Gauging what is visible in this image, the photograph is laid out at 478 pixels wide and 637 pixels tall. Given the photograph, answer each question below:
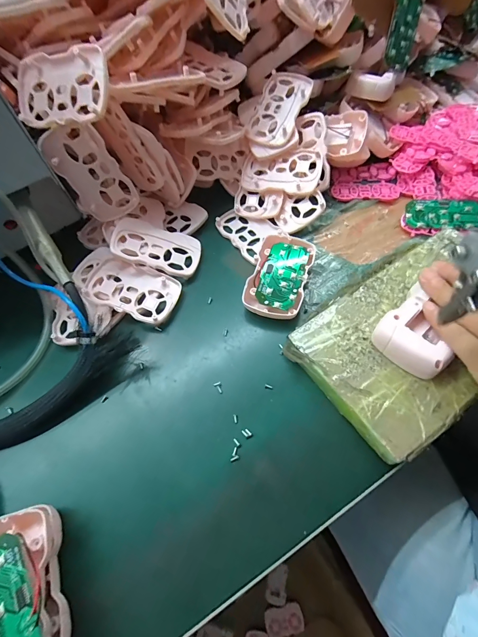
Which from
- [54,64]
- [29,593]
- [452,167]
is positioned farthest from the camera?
[452,167]

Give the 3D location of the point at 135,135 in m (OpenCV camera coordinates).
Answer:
(-0.097, -0.170, 0.288)

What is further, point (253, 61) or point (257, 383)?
point (253, 61)

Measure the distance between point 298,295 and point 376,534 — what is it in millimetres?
243

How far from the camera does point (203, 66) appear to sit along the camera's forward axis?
12.49 inches

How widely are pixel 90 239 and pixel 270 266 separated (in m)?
0.211

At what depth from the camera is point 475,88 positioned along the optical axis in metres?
0.429

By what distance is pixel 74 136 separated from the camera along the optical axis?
0.272 m

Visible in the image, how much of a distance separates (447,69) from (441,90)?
0.098 feet

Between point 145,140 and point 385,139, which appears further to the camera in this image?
point 385,139

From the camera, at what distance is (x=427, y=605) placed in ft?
0.820

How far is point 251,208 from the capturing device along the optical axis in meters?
0.359

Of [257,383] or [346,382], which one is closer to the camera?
[346,382]

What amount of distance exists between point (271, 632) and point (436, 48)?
1152 mm

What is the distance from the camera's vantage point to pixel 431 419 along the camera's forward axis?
0.215 m

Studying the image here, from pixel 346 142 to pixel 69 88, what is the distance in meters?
0.278

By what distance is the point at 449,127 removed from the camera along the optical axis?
0.381 metres

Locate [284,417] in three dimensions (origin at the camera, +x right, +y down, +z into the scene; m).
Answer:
(0.036, 0.079, 0.247)

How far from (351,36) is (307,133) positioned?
0.431 feet

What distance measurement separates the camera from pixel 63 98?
0.255 metres

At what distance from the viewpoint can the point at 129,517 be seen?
8.85 inches

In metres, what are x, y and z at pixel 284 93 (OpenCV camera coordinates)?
(0.052, -0.258, 0.354)

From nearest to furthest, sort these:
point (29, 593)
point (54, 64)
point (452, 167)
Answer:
point (29, 593), point (54, 64), point (452, 167)
